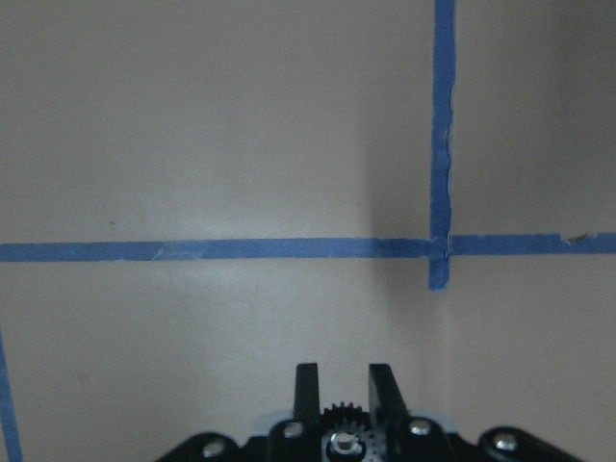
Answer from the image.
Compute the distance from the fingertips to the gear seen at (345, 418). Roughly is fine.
The fingertips are 9 mm from the gear seen at (345, 418).
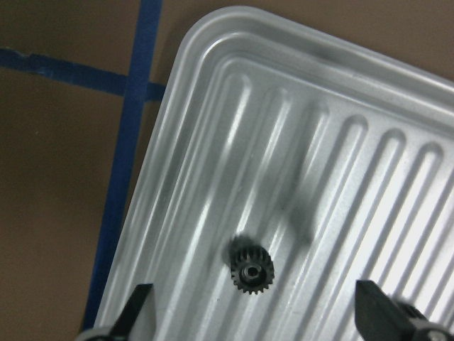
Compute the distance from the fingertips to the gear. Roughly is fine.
The fingertips are 12 mm from the gear.
